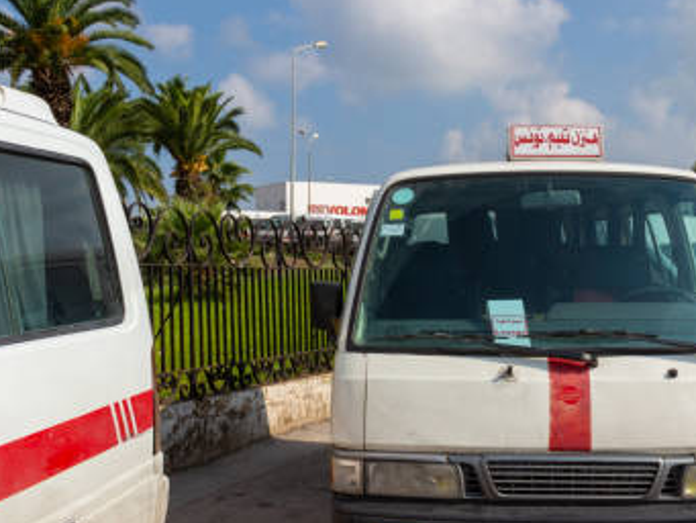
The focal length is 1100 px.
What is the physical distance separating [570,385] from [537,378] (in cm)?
13

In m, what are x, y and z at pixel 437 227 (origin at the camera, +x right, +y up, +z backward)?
(0.40, 0.15, -4.93)

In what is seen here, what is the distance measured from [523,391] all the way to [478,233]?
94cm

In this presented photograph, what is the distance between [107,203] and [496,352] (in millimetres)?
1643

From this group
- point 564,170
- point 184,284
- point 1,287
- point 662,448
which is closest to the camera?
point 1,287

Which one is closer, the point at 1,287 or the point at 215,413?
the point at 1,287

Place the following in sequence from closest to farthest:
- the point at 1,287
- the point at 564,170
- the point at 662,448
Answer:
the point at 1,287
the point at 662,448
the point at 564,170

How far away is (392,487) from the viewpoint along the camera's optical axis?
166 inches

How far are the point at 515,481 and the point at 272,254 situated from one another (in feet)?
20.7

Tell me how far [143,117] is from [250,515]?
2230 centimetres

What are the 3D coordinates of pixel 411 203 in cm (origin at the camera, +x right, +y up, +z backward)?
(29, 27, -508)

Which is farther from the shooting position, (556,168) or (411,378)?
(556,168)

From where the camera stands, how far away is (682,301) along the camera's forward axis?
4.65 m

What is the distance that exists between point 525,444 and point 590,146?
3705mm

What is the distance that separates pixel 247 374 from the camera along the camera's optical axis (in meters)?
9.46

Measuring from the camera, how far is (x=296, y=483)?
7705mm

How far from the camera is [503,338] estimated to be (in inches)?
176

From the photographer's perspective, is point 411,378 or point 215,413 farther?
point 215,413

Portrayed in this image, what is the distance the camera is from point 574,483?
4.13m

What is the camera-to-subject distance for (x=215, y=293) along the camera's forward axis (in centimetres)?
902

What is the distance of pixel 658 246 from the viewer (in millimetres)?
4882

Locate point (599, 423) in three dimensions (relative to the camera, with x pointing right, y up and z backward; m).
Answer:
(0.96, -0.62, -4.13)

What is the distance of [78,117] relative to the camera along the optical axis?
25.7 metres
